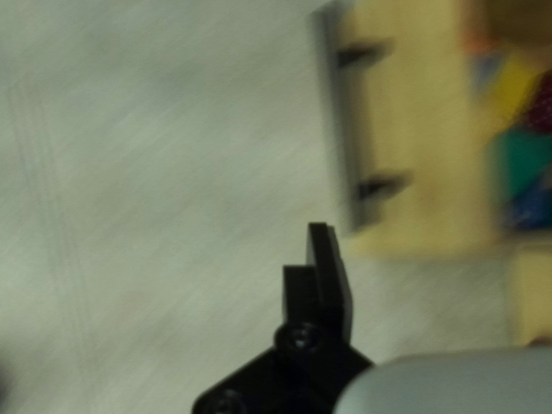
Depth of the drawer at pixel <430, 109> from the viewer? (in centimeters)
roughly 25.3 cm
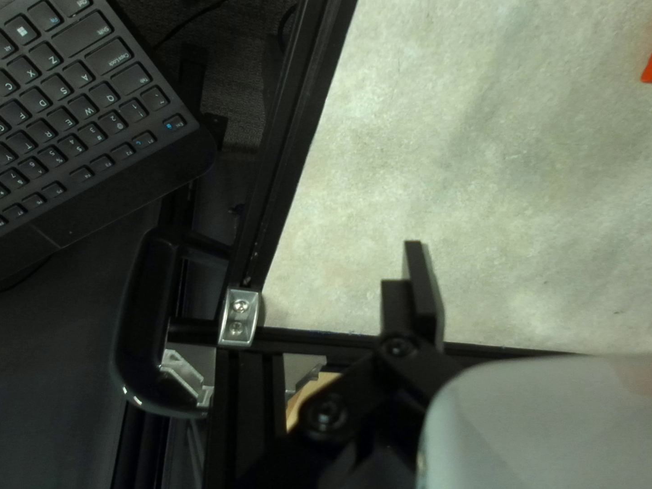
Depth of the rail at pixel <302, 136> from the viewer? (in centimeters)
roughly 22.7 cm
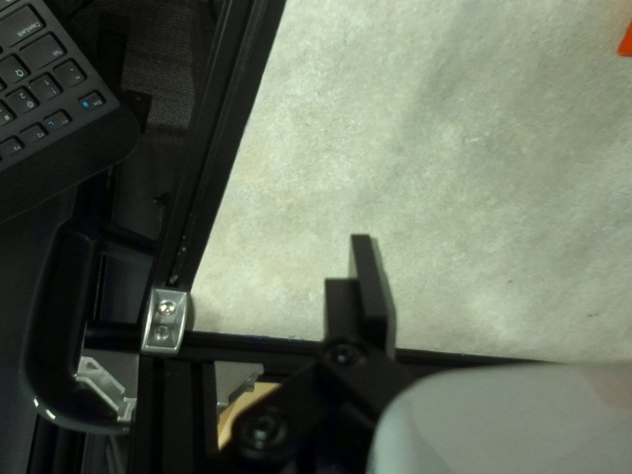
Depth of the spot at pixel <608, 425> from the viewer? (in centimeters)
roughly 7.2 cm
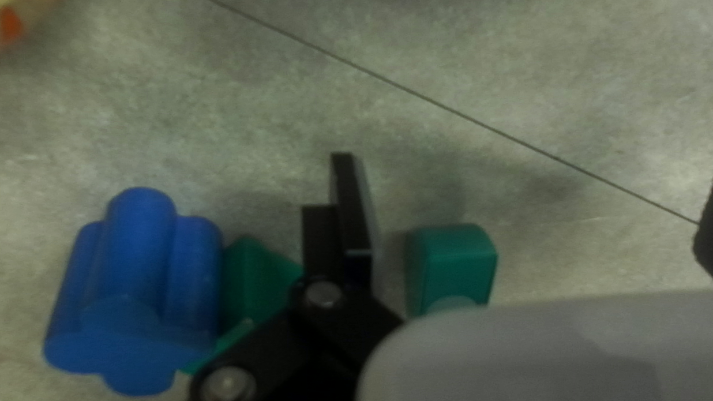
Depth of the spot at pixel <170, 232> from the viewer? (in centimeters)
roughly 17.5 cm
